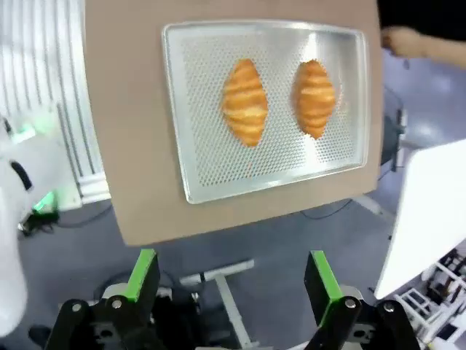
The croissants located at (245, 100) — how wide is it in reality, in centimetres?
7.3 centimetres or so.
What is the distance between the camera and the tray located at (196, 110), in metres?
Approximately 0.419 metres.
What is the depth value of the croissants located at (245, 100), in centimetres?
Somewhere near 39.2 centimetres.
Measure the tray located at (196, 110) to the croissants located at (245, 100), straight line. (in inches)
Best guess: 3.3 inches.
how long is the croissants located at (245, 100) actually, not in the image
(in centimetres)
I'd put the croissants located at (245, 100) at 14.5 centimetres.
